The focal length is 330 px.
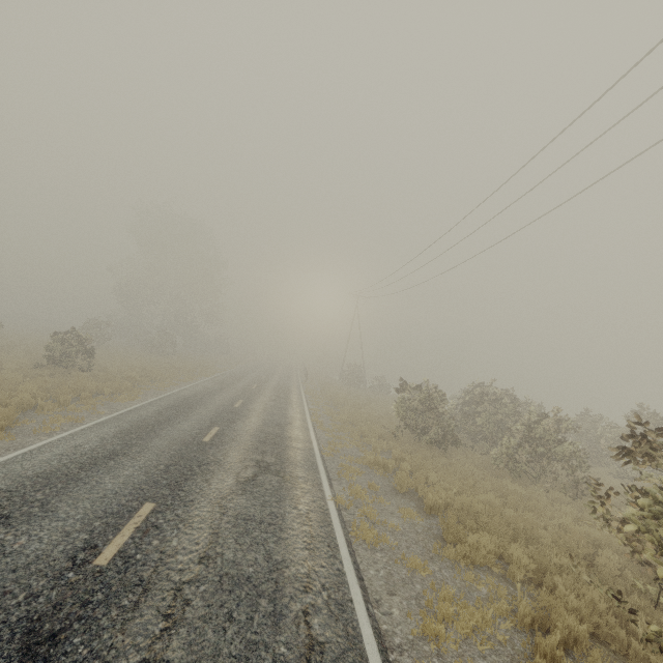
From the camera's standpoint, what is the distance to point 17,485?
6152mm

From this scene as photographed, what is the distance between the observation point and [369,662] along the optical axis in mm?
3885

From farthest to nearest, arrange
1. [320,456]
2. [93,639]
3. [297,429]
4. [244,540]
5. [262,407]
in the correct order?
[262,407] → [297,429] → [320,456] → [244,540] → [93,639]

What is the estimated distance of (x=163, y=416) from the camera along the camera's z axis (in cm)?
1228

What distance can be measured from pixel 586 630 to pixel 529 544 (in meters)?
3.23

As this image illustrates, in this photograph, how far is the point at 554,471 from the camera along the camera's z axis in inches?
465

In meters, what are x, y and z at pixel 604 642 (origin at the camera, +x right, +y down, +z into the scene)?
(4.39, 5.01, 5.33)

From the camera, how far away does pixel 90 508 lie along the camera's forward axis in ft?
18.9

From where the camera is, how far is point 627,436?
18.6ft

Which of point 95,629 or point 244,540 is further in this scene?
point 244,540

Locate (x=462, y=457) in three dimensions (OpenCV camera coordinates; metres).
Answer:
(5.54, 5.32, 14.02)

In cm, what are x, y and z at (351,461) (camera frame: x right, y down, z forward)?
(70, 451, 1149)

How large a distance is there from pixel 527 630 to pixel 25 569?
7.06 m

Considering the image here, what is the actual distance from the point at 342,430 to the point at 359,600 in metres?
11.3

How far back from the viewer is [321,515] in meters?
7.14

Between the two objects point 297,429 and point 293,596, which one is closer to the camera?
point 293,596

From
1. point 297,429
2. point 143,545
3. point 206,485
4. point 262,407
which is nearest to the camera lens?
point 143,545

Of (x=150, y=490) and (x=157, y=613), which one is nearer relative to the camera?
(x=157, y=613)

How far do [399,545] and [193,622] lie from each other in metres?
4.33

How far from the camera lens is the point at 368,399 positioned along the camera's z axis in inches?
1078

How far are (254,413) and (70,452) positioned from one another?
7.85 m

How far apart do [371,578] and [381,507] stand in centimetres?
301
